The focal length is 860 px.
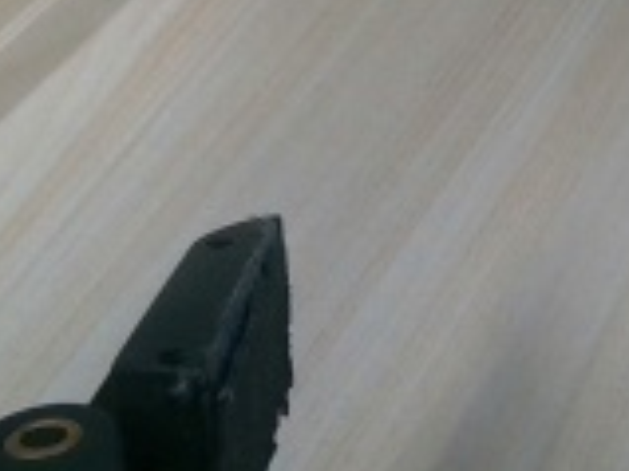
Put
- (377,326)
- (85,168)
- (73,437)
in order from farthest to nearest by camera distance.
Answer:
(85,168) → (377,326) → (73,437)

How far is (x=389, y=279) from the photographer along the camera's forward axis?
16.7 cm

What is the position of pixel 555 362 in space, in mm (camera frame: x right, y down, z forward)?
(45, 24, 157)

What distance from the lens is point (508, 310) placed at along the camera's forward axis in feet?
0.53

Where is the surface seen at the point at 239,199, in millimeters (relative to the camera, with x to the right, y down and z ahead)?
(-15, -7, 179)

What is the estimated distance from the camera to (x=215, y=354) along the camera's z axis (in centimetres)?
7.7

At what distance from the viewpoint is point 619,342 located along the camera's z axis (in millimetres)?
157

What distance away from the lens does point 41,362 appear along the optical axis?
0.17 m

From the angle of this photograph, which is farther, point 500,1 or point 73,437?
point 500,1

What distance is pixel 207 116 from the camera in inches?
7.44

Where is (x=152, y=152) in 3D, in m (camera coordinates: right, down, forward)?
(-0.033, -0.017, 0.185)

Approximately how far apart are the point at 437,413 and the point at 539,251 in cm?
3.9

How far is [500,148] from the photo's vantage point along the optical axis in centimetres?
18.0

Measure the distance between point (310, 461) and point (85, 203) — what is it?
0.232ft

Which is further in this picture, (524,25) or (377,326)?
(524,25)

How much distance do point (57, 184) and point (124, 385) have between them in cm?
11.7

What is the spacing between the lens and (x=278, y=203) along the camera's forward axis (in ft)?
0.58

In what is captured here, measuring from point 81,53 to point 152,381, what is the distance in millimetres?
142

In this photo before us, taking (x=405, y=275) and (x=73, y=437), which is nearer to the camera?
(x=73, y=437)

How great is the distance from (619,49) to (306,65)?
7.1cm

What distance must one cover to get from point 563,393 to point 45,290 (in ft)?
0.33

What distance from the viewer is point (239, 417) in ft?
0.27

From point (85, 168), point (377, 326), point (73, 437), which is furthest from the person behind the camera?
point (85, 168)
